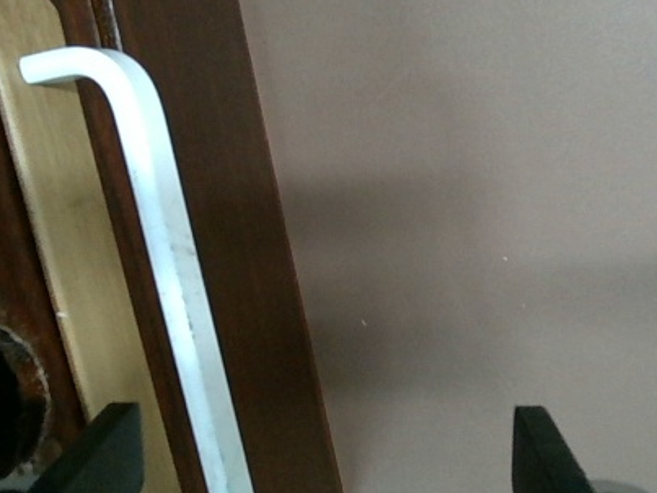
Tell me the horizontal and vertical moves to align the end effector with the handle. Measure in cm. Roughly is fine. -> 5 cm to the left, 9 cm up.
